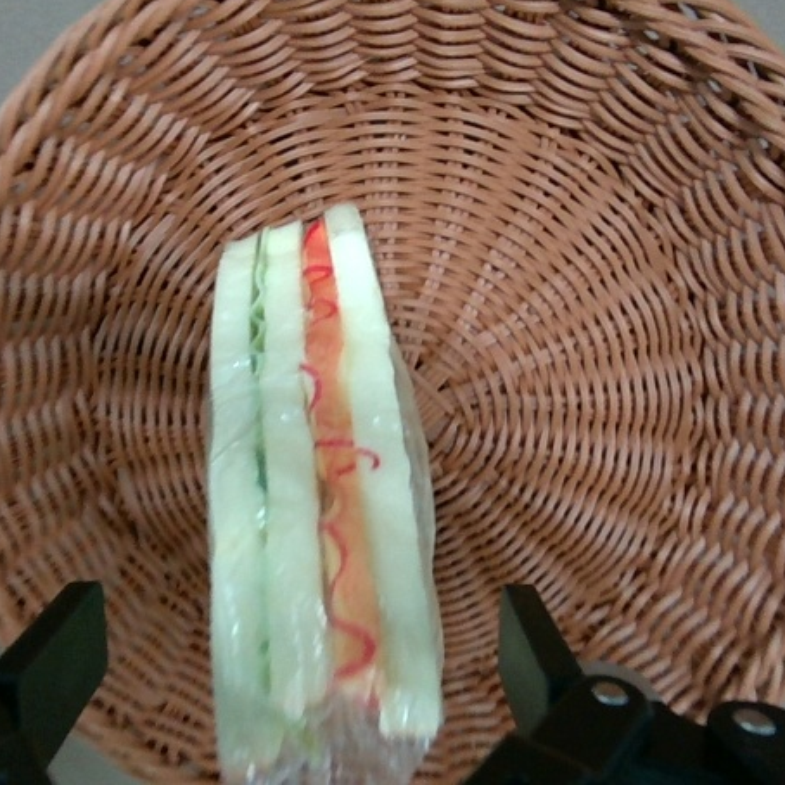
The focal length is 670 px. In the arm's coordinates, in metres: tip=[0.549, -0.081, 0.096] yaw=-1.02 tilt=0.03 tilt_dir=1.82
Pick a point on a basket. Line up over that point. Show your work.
Basket: pixel (630, 301)
Spot straight below the gripper: (307, 593)
Error right in the picture: about 0.104 m
Error up in the picture: about 0.065 m
Picture right, in the arm's axes = (cos(yaw), sin(yaw)) = (cos(-1.02), sin(-1.02)) = (0.523, -0.852)
Picture up, in the arm's axes = (-sin(yaw), cos(yaw)) = (0.852, 0.523)
Move = error right * picture right + error up * picture up = 0.104 * (0.523, -0.852) + 0.065 * (0.852, 0.523) = (0.110, -0.055) m
Goal = tip + move = (0.549, -0.081) + (0.110, -0.055) = (0.659, -0.136) m
Length of the move = sqrt(0.110^2 + (-0.055)^2) = 0.123 m
Lined up to begin with (within 0.02 m)? 0.123 >= 0.02, so no
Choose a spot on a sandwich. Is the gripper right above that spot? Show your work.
Sandwich: pixel (319, 509)
Spot straight below the gripper: (307, 593)
Error right in the picture: about 0.003 m
Error up in the picture: about 0.024 m
Picture right, in the arm's axes = (cos(yaw), sin(yaw)) = (cos(-1.02), sin(-1.02)) = (0.523, -0.852)
Picture up, in the arm's axes = (-sin(yaw), cos(yaw)) = (0.852, 0.523)
Move = error right * picture right + error up * picture up = 0.003 * (0.523, -0.852) + 0.024 * (0.852, 0.523) = (0.022, 0.010) m
Goal = tip + move = (0.549, -0.081) + (0.022, 0.010) = (0.571, -0.071) m
Length of the move = sqrt(0.022^2 + 0.010^2) = 0.024 m
Lined up (within 0.02 m)? 0.024 >= 0.02, so no
